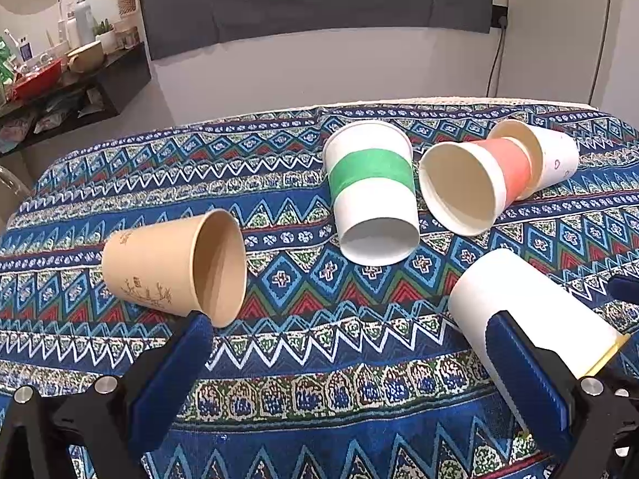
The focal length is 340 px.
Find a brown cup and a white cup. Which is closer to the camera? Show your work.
Brown cup: pixel (181, 266), depth ≈ 16.1 cm
White cup: pixel (368, 156), depth ≈ 23.2 cm
Depths: 16.1 < 23.2
Closer: brown cup
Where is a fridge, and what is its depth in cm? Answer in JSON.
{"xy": [597, 5], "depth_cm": 58.5}
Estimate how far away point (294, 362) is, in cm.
18.5
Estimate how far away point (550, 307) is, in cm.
13.9
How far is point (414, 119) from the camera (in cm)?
42.2
